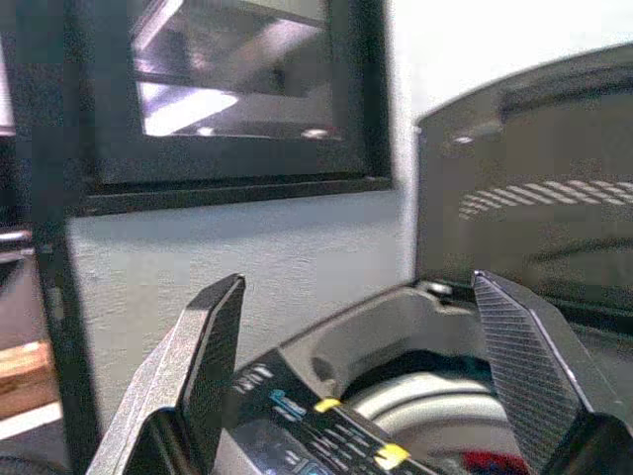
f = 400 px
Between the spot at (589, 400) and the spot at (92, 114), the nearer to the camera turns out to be the spot at (589, 400).
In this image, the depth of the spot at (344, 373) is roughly 0.50 m.
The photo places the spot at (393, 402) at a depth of 0.51 m.
